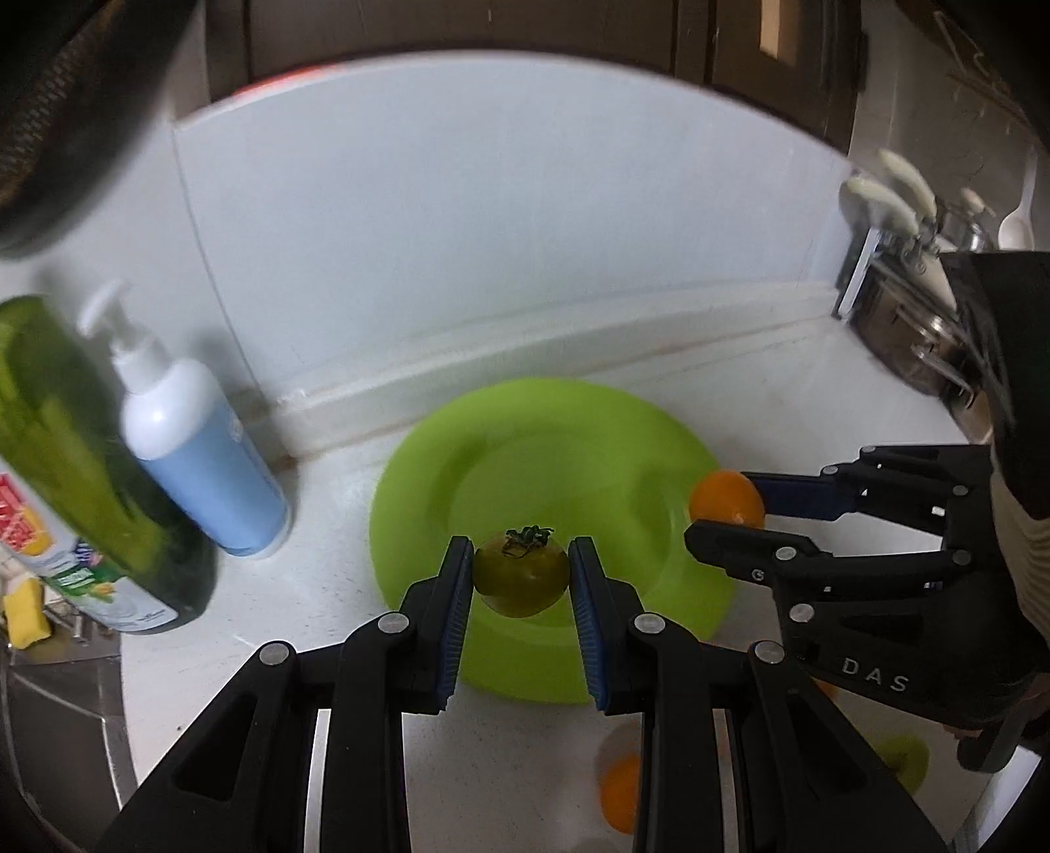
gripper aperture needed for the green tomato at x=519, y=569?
Roughly 2.7 cm
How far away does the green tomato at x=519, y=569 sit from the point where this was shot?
Roughly 10.6 cm
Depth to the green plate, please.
Roughly 26.9 cm
